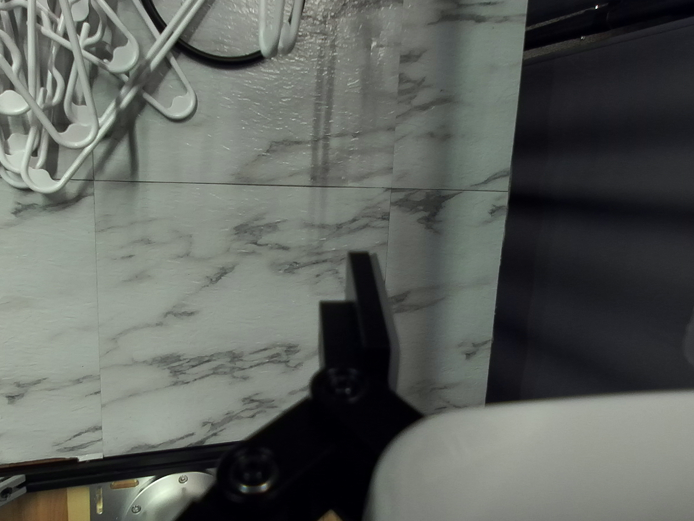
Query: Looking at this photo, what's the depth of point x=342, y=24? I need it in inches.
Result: ~23.7 in
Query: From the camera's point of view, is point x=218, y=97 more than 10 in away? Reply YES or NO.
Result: YES
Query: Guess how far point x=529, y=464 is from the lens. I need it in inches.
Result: ~2.8 in
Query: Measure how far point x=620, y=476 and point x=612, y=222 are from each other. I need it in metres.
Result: ~0.722 m
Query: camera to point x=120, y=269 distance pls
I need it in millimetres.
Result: ~547 mm
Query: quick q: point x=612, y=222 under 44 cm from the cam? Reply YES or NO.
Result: NO
